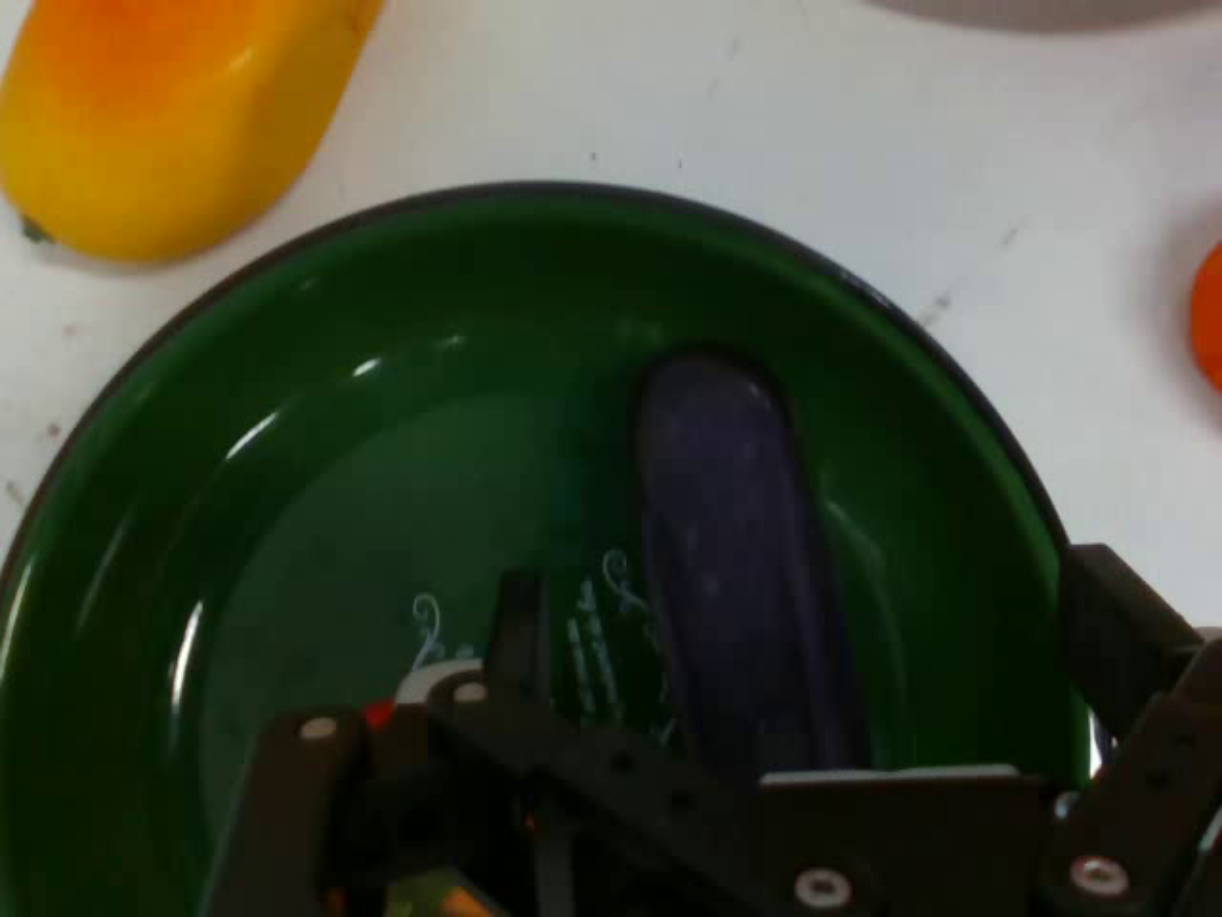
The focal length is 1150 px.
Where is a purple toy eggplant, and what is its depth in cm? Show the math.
Location: (745, 554)
Opposite edges: (648, 588), (825, 548)
Size in pixels = √((825 − 648)² + (588 − 548)²) = 181 px
Physical size ≈ 3.4 cm
Distance = focal length × physical size ÷ size in pixels = 1150 × 3.4 ÷ 181 = 21.6 cm
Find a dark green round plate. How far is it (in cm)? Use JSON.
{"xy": [251, 497], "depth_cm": 26.1}
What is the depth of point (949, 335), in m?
0.27
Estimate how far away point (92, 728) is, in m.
0.24
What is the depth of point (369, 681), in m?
0.26
